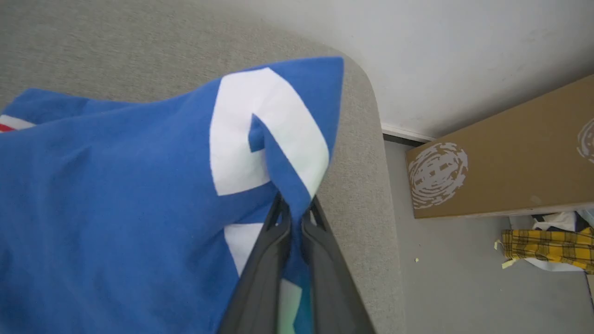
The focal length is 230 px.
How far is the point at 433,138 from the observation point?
2.653ft

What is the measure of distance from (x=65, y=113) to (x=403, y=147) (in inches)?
34.55

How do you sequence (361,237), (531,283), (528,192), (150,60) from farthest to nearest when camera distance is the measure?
(531,283)
(528,192)
(361,237)
(150,60)

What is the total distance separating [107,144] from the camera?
14.4cm

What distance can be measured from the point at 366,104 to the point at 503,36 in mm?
346

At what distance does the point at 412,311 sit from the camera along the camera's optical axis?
66.0 cm

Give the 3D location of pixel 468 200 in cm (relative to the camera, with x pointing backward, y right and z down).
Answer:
(-60.8, 46.9, 9.5)

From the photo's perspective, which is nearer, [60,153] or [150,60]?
[60,153]

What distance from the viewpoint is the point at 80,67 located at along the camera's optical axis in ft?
0.59

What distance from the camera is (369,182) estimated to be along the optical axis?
11.10 inches

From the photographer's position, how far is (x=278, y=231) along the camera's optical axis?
77 mm

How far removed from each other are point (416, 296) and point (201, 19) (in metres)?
0.85

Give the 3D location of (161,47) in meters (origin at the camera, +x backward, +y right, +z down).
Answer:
(-0.218, -0.130, -0.115)

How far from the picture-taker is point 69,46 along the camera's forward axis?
0.18m

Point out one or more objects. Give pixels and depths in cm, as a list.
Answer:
- yellow plaid cloth (547, 244): 70.0 cm
- garment (115, 186): 13.8 cm
- brown cardboard box (510, 153): 52.8 cm

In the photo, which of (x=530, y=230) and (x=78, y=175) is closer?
(x=78, y=175)

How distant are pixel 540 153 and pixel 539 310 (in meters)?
0.87

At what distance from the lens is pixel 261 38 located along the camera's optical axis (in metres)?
0.28
